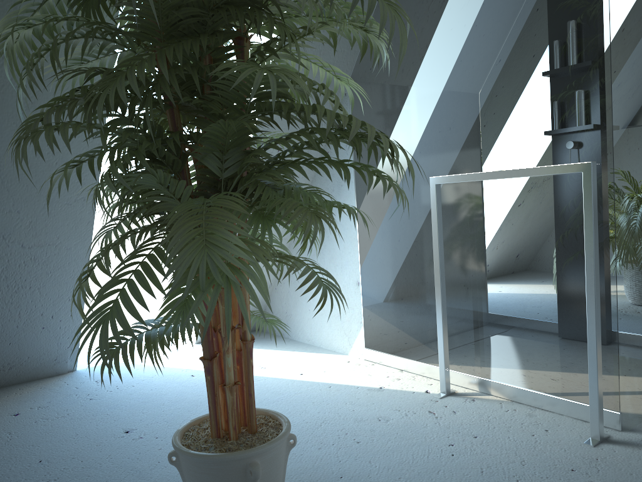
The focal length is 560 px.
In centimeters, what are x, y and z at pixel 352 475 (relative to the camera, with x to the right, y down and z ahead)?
(9, 68, 161)

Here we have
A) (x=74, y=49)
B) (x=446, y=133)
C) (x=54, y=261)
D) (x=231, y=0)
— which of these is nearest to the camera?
(x=231, y=0)

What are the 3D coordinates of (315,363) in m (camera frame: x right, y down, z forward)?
(-0.03, 0.60, 2.75)

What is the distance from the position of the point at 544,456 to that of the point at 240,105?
1.33 meters

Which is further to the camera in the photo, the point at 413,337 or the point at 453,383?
the point at 413,337

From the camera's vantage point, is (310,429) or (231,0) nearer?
(231,0)

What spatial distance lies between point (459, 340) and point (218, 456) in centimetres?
133

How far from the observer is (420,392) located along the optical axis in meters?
2.25

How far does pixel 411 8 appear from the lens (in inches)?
90.8

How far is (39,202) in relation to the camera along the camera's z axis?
7.19 feet

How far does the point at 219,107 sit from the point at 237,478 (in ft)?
2.78

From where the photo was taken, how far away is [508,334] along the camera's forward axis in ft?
6.85

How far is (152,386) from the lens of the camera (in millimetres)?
2543

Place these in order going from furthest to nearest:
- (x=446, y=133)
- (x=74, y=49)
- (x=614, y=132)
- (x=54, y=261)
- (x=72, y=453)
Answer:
(x=614, y=132) > (x=54, y=261) > (x=446, y=133) > (x=72, y=453) > (x=74, y=49)

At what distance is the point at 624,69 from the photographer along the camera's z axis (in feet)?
8.58

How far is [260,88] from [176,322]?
50 cm

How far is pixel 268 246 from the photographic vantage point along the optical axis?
3.28 ft

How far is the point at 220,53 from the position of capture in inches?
49.8

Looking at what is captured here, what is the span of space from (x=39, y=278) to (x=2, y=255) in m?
0.21

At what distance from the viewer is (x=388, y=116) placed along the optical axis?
97.3 inches

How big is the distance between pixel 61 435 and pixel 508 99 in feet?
6.67

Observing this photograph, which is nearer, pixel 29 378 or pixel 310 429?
pixel 310 429

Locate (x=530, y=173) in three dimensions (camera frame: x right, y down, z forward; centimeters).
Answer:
(68, -22, 181)
